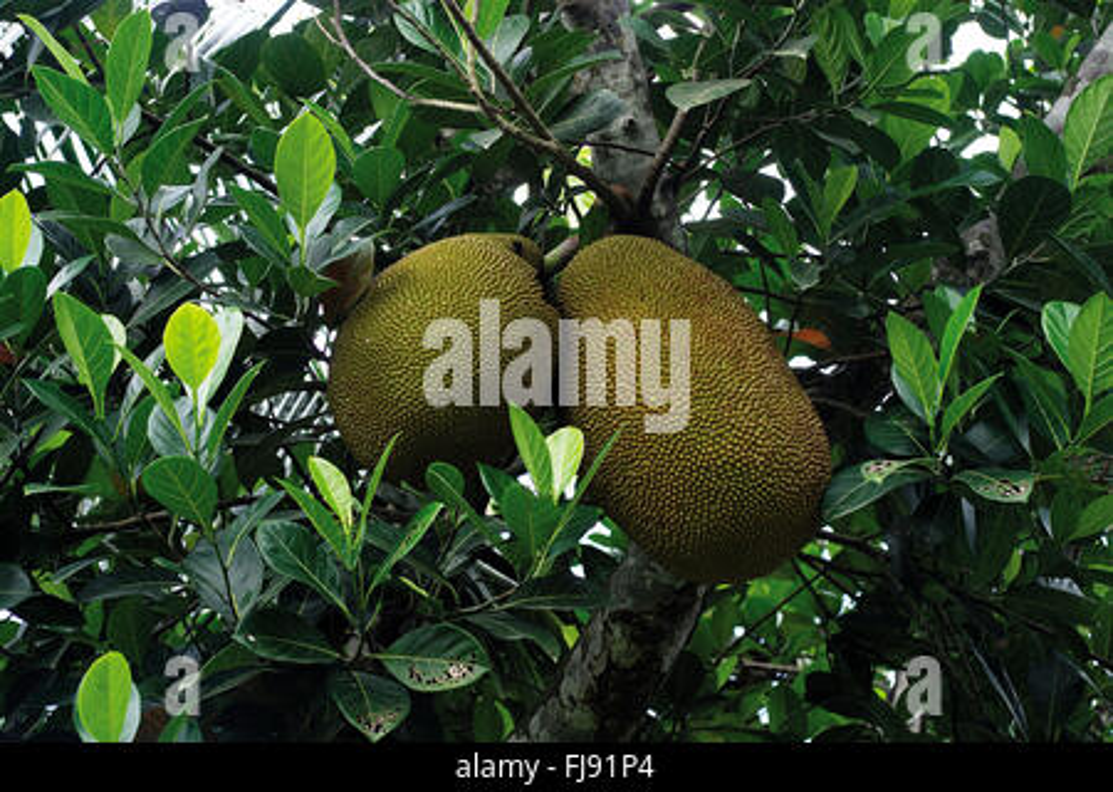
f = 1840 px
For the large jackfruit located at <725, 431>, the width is 0.23 m.
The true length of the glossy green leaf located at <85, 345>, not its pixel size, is 0.12 m.
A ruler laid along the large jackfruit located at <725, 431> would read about 0.37 m.
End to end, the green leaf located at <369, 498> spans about 0.12 m.
